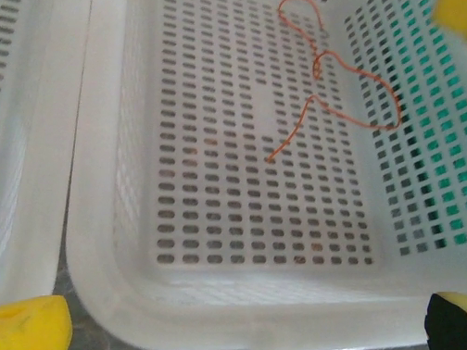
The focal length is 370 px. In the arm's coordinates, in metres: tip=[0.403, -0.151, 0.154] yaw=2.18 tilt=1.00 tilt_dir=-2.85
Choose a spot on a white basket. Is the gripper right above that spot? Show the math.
White basket: pixel (205, 246)
Where the gripper would land: (204, 324)
Gap right in the image ≈ 0.031 m
Gap up in the image ≈ 0.055 m
Image right, in the arm's axes = (cos(yaw), sin(yaw)) = (cos(2.18), sin(2.18)) = (-0.572, 0.820)
Image up, in the arm's axes = (-sin(yaw), cos(yaw)) = (-0.820, -0.572)
Move = gap right × image right + gap up × image up = 0.031 × (-0.572, 0.820) + 0.055 × (-0.820, -0.572) = (-0.063, -0.006) m
Target = tip + move = (0.403, -0.151) + (-0.063, -0.006) = (0.340, -0.157) m
Distance to move = √((-0.063)² + (-0.006)²) = 0.063 m
Lined up (within 0.02 m)? 0.063 ≥ 0.02, so no
